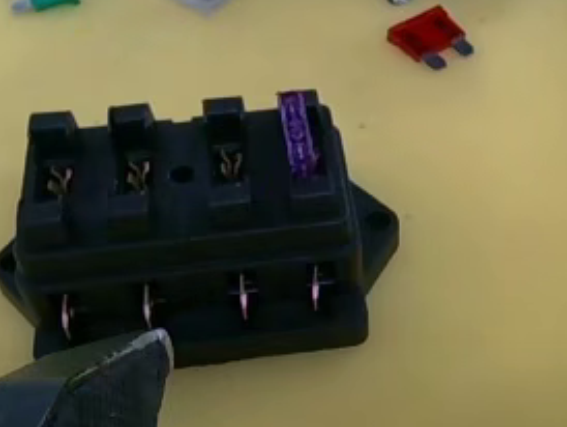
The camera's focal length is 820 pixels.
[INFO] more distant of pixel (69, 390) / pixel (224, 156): pixel (224, 156)
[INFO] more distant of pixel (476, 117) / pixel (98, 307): pixel (476, 117)
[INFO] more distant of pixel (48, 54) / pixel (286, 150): pixel (48, 54)
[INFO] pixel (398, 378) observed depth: 15 centimeters
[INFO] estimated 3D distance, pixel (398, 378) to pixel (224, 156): 5 centimeters
